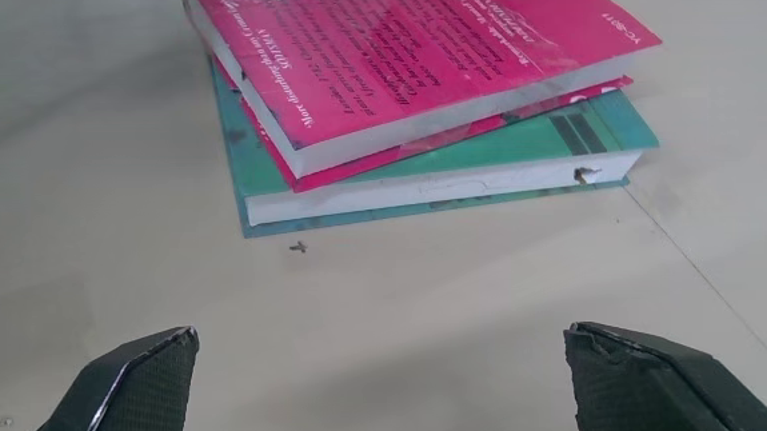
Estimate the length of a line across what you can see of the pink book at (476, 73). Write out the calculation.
Physical span ≈ 23.1 cm
Edges: (230, 73), (623, 73)
Span in pixels = 623 - 230 = 393 px
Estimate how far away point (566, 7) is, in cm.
31.7
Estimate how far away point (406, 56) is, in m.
0.283
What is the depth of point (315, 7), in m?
0.302
